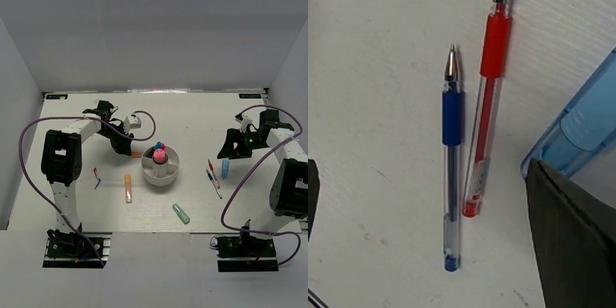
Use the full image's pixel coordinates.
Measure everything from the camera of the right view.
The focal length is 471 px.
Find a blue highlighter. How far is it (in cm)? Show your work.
Location: (599, 110)
Edge pixels: (572, 97), (614, 139)
Span in pixels = √((614 − 572)² + (139 − 97)²) = 59 px
Actual span ≈ 2.6 cm
Distance from the camera = focal length × actual span ÷ span in pixels = 471 × 2.6 ÷ 59 = 20.8 cm
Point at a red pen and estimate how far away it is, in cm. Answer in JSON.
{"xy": [486, 100], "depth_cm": 23.8}
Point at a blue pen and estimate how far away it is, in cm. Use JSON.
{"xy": [449, 161], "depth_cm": 26.2}
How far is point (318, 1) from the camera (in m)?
0.288
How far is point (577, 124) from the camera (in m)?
0.206
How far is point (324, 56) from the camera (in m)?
0.300
